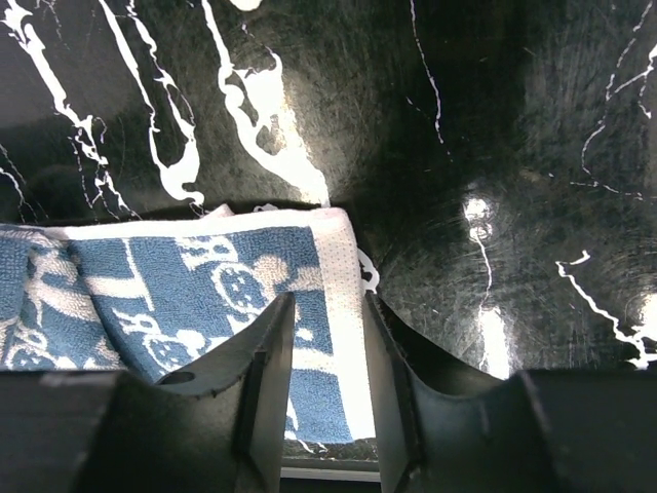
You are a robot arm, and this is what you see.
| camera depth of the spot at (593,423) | 3.1cm |
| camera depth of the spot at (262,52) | 12.2cm |
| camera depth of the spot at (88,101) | 14.4cm |
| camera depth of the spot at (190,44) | 12.6cm |
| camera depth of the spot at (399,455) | 7.1cm |
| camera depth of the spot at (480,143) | 12.2cm |
